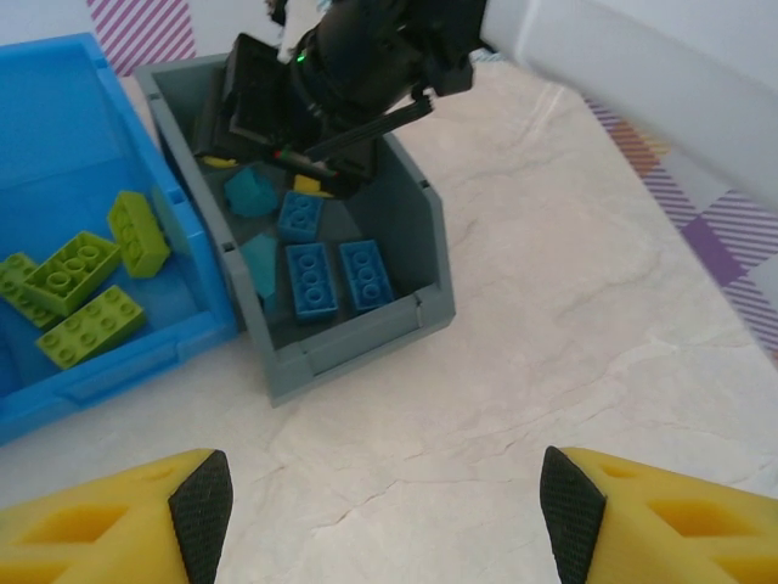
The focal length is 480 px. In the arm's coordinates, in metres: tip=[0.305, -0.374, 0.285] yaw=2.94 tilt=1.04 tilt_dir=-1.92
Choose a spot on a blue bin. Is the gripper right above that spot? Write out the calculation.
Blue bin: pixel (61, 61)
Spot straight below the gripper: (293, 559)
Offset right in the picture ≈ -0.203 m
Offset up in the picture ≈ 0.311 m
Picture right, in the arm's axes = (cos(yaw), sin(yaw)) = (cos(2.94), sin(2.94)) = (-0.980, 0.200)
Picture up, in the arm's axes = (-sin(yaw), cos(yaw)) = (-0.200, -0.980)
Move = offset right × picture right + offset up × picture up = -0.203 × (-0.980, 0.200) + 0.311 × (-0.200, -0.980) = (0.137, -0.345) m
New position = tip + move = (0.305, -0.374) + (0.137, -0.345) = (0.442, -0.719) m
Length of the move = √(0.137² + (-0.345)²) = 0.371 m
Lined up (within 0.02 m)? 0.371 ≥ 0.02, so no
